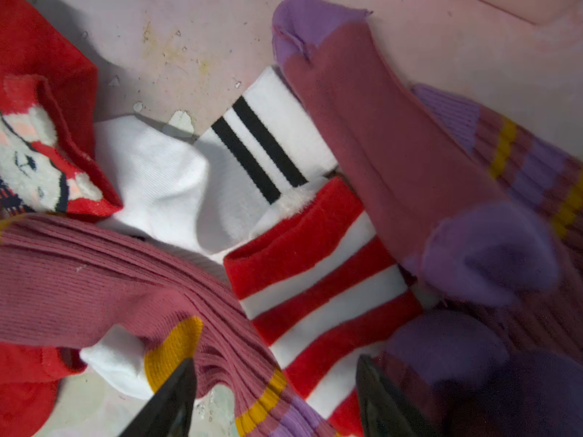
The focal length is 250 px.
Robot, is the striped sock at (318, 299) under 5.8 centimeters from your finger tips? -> Yes.
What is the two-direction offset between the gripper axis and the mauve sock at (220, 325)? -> Left by 3.0 centimeters; down by 2.9 centimeters.
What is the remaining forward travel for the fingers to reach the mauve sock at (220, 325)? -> 4.6 centimeters.
